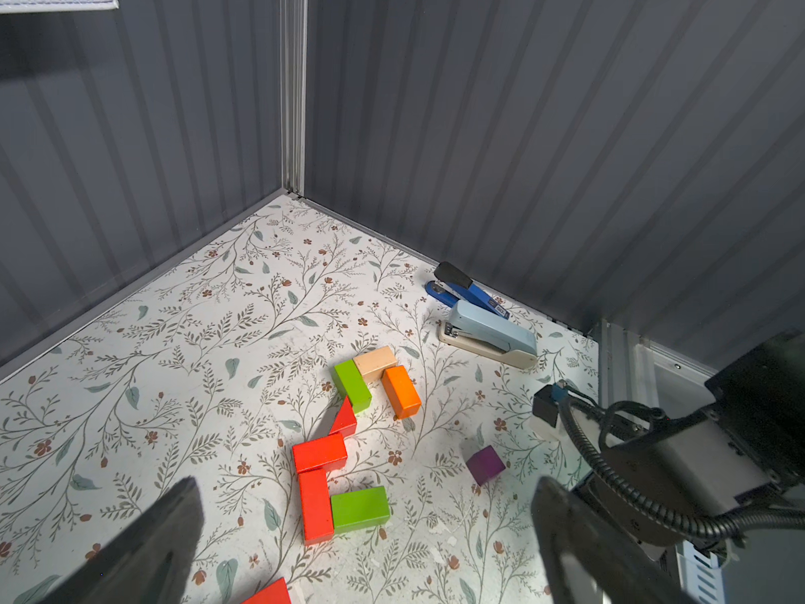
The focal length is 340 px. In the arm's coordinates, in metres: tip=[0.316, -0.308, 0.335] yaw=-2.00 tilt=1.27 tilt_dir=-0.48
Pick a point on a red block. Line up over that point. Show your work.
Red block: pixel (323, 454)
Spot straight below the gripper: below the picture
Offset right in the picture ≈ -0.007 m
Offset up in the picture ≈ 0.131 m
Picture right, in the arm's axes = (cos(yaw), sin(yaw)) = (cos(-2.00), sin(-2.00)) = (-0.416, -0.909)
Picture up, in the arm's axes = (-sin(yaw), cos(yaw)) = (0.909, -0.416)
Move = offset right × picture right + offset up × picture up = -0.007 × (-0.416, -0.909) + 0.131 × (0.909, -0.416) = (0.122, -0.048) m
Target = tip + move = (0.316, -0.308) + (0.122, -0.048) = (0.438, -0.356) m
Distance to move = √(0.122² + (-0.048)²) = 0.131 m
Lined up already (within 0.02 m)? 0.131 ≥ 0.02, so no
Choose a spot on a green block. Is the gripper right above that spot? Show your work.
Green block: pixel (360, 508)
Spot straight below the gripper: below the picture
Offset right in the picture ≈ 0.035 m
Offset up in the picture ≈ 0.081 m
Picture right, in the arm's axes = (cos(yaw), sin(yaw)) = (cos(-2.00), sin(-2.00)) = (-0.416, -0.909)
Picture up, in the arm's axes = (-sin(yaw), cos(yaw)) = (0.909, -0.416)
Move = offset right × picture right + offset up × picture up = 0.035 × (-0.416, -0.909) + 0.081 × (0.909, -0.416) = (0.059, -0.066) m
Target = tip + move = (0.316, -0.308) + (0.059, -0.066) = (0.375, -0.374) m
Distance to move = √(0.059² + (-0.066)²) = 0.089 m
Lined up (within 0.02 m)? 0.089 ≥ 0.02, so no
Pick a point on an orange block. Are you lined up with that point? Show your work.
Orange block: pixel (403, 397)
Spot straight below the gripper: below the picture
Offset right in the picture ≈ 0.093 m
Offset up in the picture ≈ 0.206 m
Picture right, in the arm's axes = (cos(yaw), sin(yaw)) = (cos(-2.00), sin(-2.00)) = (-0.416, -0.909)
Picture up, in the arm's axes = (-sin(yaw), cos(yaw)) = (0.909, -0.416)
Move = offset right × picture right + offset up × picture up = 0.093 × (-0.416, -0.909) + 0.206 × (0.909, -0.416) = (0.149, -0.170) m
Target = tip + move = (0.316, -0.308) + (0.149, -0.170) = (0.465, -0.478) m
Distance to move = √(0.149² + (-0.170)²) = 0.226 m
Lined up (within 0.02 m)? 0.226 ≥ 0.02, so no
